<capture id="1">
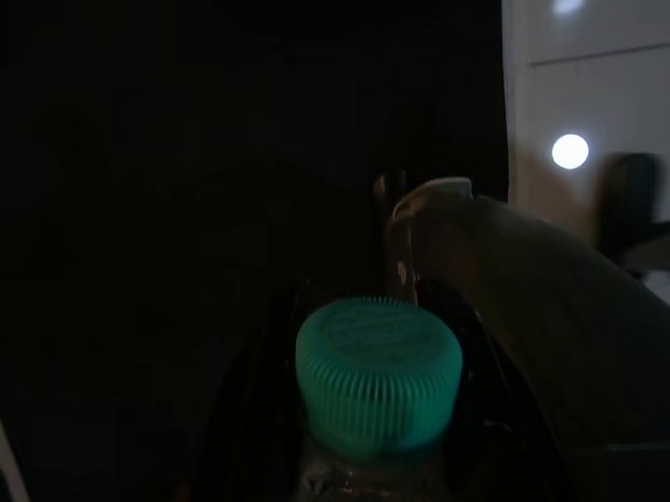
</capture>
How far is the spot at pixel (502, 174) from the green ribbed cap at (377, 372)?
590mm or so.

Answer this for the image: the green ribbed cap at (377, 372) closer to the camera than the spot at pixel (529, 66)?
Yes

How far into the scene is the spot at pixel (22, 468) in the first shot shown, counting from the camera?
Around 672mm.

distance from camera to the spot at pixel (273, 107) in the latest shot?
565mm or so.

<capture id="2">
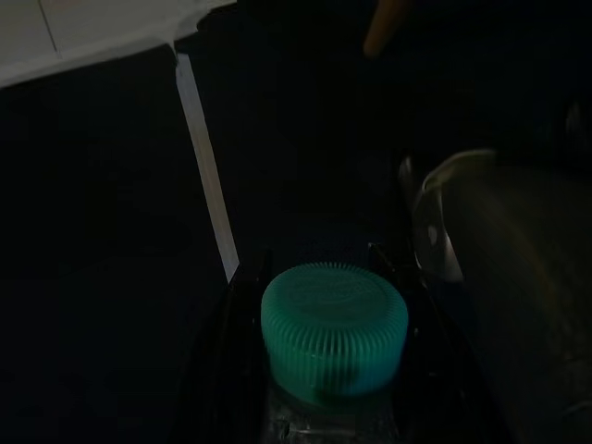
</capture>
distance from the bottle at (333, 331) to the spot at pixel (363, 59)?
Estimated: 559mm.

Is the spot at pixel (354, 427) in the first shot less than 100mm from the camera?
Yes

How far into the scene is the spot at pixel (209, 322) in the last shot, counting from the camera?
Around 75mm.

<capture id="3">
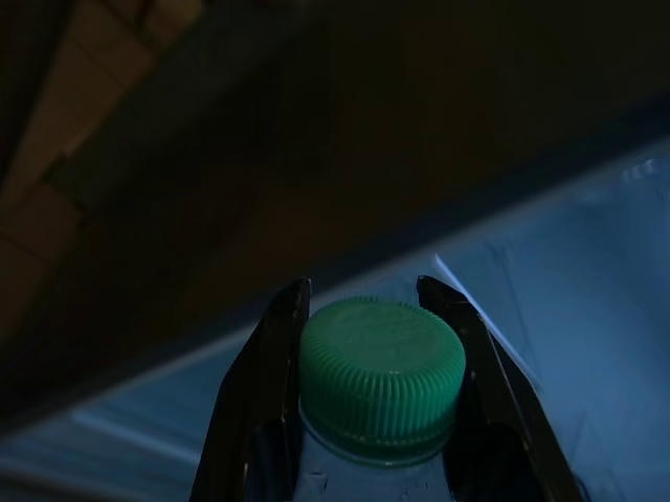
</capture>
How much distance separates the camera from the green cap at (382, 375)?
Around 62mm.

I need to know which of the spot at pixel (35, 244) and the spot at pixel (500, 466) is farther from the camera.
The spot at pixel (35, 244), by depth.

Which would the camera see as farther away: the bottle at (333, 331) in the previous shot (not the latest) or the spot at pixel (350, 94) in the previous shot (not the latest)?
The spot at pixel (350, 94) in the previous shot (not the latest) is more distant.

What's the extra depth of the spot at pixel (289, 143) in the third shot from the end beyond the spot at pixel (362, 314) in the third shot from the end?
499mm more distance.

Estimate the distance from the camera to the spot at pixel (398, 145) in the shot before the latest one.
Its depth is about 575mm.

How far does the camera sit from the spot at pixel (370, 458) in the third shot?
Maybe 65mm.

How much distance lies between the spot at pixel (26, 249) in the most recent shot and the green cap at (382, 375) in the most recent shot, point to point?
Close to 1044mm.

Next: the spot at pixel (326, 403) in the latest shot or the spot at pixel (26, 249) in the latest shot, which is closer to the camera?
Looks like the spot at pixel (326, 403) in the latest shot.

